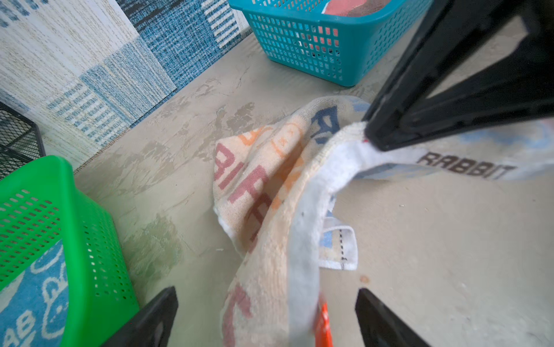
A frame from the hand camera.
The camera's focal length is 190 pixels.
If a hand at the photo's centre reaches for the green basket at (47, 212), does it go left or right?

Left.

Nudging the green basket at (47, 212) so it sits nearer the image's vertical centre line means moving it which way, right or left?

Right.

